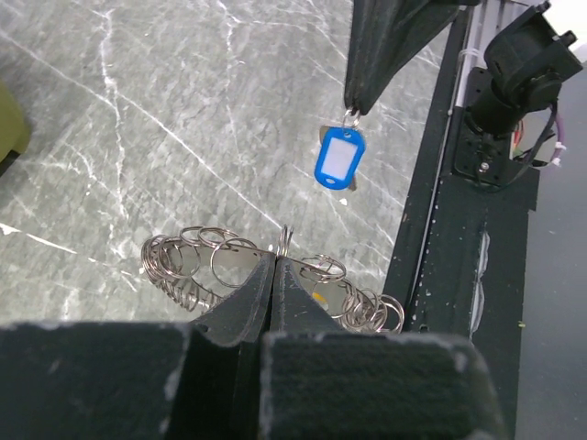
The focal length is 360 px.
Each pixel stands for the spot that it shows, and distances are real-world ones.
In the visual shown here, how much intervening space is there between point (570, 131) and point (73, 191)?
0.667 metres

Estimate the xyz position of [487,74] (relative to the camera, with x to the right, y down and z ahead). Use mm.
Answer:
(288, -218, 525)

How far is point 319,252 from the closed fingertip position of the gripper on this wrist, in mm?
265

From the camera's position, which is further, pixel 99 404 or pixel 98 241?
pixel 98 241

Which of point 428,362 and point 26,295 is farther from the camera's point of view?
point 26,295

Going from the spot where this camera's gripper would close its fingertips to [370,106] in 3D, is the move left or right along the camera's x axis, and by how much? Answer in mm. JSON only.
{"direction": "right", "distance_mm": 43}

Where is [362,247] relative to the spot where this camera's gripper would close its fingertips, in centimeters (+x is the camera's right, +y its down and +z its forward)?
(8.7, 1.1, 26.7)

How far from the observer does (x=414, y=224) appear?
43.6 cm

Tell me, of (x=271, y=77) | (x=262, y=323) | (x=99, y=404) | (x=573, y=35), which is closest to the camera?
(x=99, y=404)

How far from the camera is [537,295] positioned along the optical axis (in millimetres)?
402

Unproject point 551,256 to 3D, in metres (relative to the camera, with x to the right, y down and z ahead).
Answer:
(0.309, 0.040, 0.423)

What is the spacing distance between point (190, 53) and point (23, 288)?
14.79 inches

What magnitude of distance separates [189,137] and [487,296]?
40.6cm

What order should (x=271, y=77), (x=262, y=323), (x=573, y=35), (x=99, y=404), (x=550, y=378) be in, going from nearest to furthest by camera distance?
(x=99, y=404), (x=262, y=323), (x=573, y=35), (x=550, y=378), (x=271, y=77)

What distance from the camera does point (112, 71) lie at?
19.73 inches

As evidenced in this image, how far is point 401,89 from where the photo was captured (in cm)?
52.2

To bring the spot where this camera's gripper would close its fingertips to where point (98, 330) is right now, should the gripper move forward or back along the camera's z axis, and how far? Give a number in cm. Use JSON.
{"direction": "back", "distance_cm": 11.5}

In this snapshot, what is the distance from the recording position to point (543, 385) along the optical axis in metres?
0.363

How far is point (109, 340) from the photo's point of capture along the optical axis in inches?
1.31

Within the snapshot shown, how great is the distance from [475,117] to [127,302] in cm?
48.8

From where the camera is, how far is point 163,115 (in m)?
0.476

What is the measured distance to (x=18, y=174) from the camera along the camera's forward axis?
42.7 centimetres

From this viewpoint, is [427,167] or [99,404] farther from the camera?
[427,167]

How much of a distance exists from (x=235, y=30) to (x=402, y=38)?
0.456 m

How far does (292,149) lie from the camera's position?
465 mm

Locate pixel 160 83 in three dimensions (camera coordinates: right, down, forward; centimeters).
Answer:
(-18.4, -19.3, 49.8)

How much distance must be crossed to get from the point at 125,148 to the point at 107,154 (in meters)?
0.022
